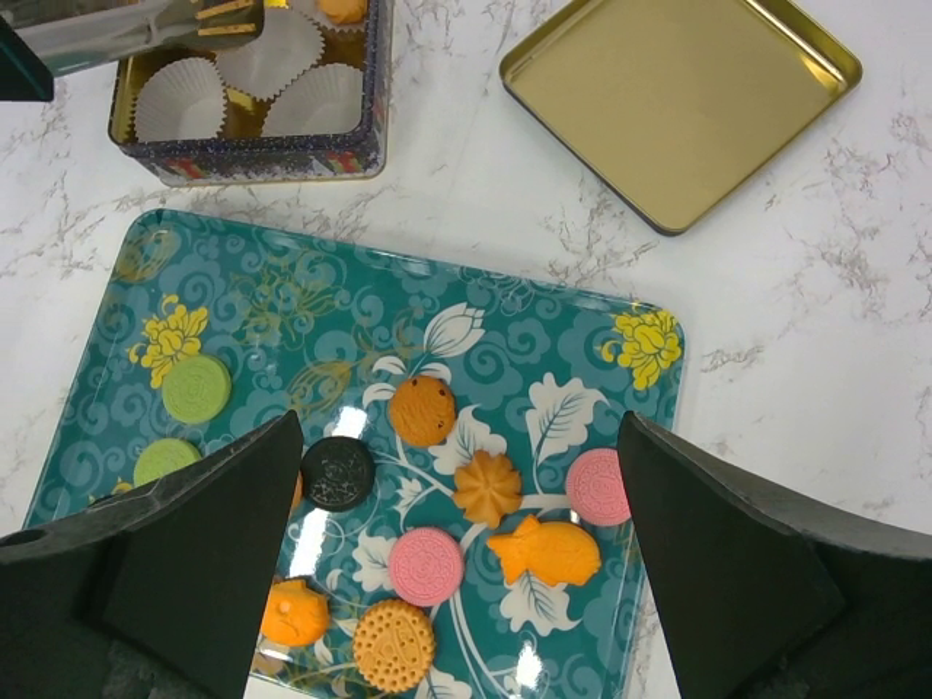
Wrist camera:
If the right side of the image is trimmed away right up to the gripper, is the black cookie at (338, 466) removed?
No.
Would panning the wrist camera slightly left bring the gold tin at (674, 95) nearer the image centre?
No.
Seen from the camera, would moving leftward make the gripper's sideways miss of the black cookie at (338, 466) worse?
No.
